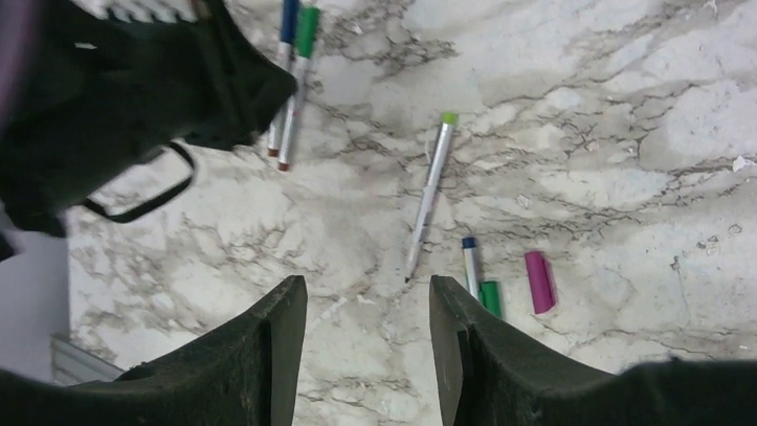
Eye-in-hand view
Input: If the gripper's shell got scuffed by the green cap at (307, 13), which side, left or right in the camera's view, would the scuff most likely be on?
Output: Left
Input: If the magenta cap at (535, 262) is pushed straight away from the green cap at (307, 13), which way does the magenta cap at (535, 262) slide in the image, left or right?
Output: Right
Input: To push the magenta cap at (535, 262) off the nearer of the photo's left and right edges, which side of it do I poke, right or left?
Output: Left
